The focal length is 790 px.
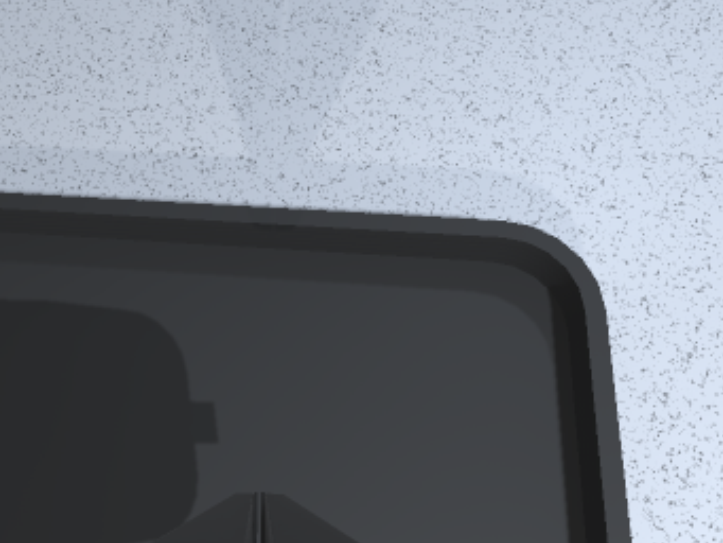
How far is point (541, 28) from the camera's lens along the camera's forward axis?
33.0cm

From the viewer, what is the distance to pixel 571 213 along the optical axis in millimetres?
293

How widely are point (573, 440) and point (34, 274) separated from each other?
7.32 inches

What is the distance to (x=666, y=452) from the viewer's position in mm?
257

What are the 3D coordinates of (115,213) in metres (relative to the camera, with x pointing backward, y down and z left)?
(-0.257, -0.020, 0.083)

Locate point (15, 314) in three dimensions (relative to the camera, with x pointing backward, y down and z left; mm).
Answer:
(-257, 15, 118)

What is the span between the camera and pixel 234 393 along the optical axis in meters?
0.251

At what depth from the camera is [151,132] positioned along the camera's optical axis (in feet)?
0.974

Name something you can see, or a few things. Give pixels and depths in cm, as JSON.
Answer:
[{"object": "tray", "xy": [73, 421], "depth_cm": 24.3}]

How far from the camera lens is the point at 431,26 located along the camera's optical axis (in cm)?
32.8

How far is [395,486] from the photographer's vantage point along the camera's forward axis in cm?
24.3

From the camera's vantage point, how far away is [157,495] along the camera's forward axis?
0.236 metres
